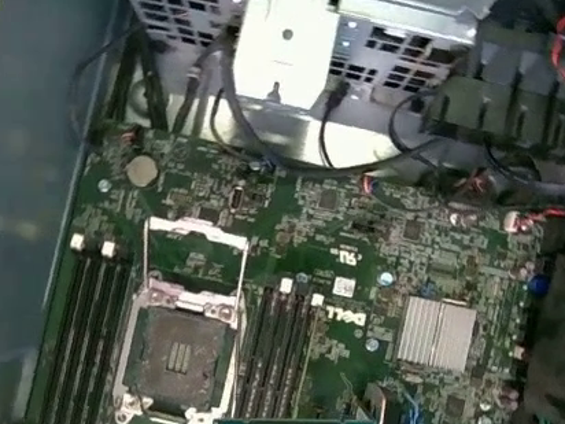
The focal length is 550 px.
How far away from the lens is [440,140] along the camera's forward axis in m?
0.35

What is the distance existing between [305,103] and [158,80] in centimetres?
14.0

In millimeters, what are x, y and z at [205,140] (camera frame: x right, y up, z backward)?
(-52, 47, -366)

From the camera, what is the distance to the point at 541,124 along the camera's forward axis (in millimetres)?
294

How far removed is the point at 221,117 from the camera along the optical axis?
1.255 feet

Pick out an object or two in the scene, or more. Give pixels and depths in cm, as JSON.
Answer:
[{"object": "open socket", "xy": [178, 354], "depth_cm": 34.6}]

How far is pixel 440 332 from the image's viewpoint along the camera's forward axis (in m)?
0.34

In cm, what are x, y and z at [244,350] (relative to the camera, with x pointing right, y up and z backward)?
(-2.5, -9.1, -34.8)

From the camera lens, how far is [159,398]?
34.2 cm

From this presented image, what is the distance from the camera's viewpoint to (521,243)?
0.36 m

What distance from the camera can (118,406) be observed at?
342 millimetres

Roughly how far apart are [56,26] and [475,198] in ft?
0.88

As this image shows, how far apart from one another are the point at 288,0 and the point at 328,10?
2.1cm

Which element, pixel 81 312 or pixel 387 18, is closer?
pixel 387 18

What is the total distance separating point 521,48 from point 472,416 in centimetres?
22.5

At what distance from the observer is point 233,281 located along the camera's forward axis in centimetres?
35.5

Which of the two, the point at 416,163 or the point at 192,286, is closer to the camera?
the point at 192,286
